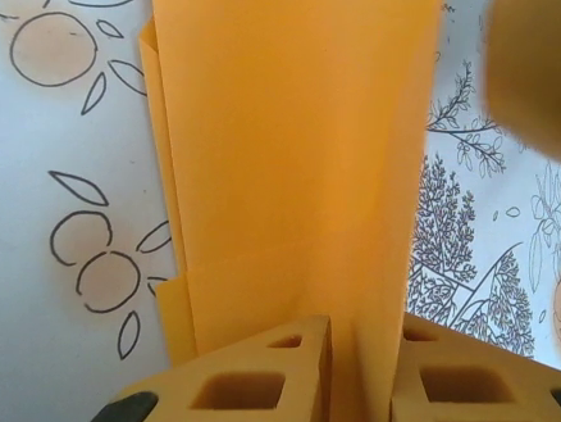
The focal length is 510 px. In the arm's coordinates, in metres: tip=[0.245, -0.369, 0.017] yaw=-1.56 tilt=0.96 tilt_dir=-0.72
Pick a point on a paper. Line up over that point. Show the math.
Paper: at (297, 72)
Where the gripper would land: (351, 336)
Gap right in the image: about -0.009 m
Gap up in the image: about 0.051 m
Image right, in the arm's axes = (cos(yaw), sin(yaw)) = (cos(-1.56), sin(-1.56)) = (0.011, -1.000)
Image up, in the arm's axes = (-sin(yaw), cos(yaw)) = (1.000, 0.011)
Move = gap right * image right + gap up * image up = -0.009 * (0.011, -1.000) + 0.051 * (1.000, 0.011) = (0.051, 0.010) m
New position = tip + move = (0.245, -0.369) + (0.051, 0.010) = (0.296, -0.359) m
Length of the move = sqrt(0.051^2 + 0.010^2) = 0.052 m
Lined up already (within 0.02 m)? 0.052 >= 0.02, so no
